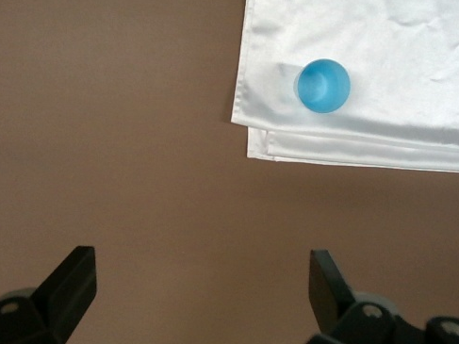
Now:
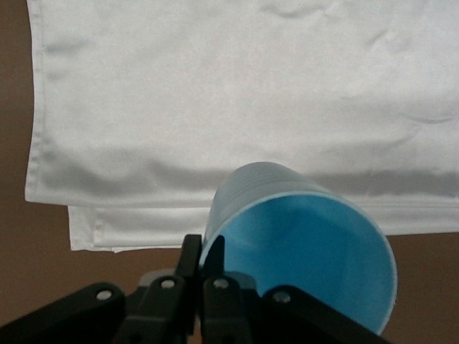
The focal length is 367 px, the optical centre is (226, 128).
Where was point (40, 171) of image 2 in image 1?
[241, 104]
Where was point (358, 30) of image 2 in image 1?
[447, 38]
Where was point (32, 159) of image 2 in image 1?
[236, 96]
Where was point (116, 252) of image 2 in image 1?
[276, 161]
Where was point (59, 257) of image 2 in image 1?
[239, 161]
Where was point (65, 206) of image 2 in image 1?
[248, 129]
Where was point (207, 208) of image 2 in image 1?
[338, 139]
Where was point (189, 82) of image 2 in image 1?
[338, 59]
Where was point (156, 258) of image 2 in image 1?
[300, 169]
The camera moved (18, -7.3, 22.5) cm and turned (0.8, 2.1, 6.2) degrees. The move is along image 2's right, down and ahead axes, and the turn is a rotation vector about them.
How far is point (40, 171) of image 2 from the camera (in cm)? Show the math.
Same point in image 1: (241, 104)
Lens distortion: small
Corrected for the turn = (241, 104) rotated by (-0.8, -2.1, -6.2) degrees = (225, 108)
Disparity in x = 225 - 40 = 185 px
Pixels from centre = 225 - 226 = -1 px
Depth = (focal length * move right - pixels from centre * move ahead) / disparity = (367 * 18 - (-1) * 22.5) / 185 = (6606 - (-22.5)) / 185 = 6628.5 / 185 = 35.8 cm
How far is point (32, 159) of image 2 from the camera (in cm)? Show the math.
Same point in image 1: (236, 96)
Lens distortion: small
Corrected for the turn = (236, 96) rotated by (-0.8, -2.1, -6.2) degrees = (219, 101)
Disparity in x = 219 - 32 = 187 px
Pixels from centre = 219 - 226 = -7 px
Depth = (focal length * move right - pixels from centre * move ahead) / disparity = (367 * 18 - (-7) * 22.5) / 187 = (6606 - (-157.5)) / 187 = 6763.5 / 187 = 36.2 cm
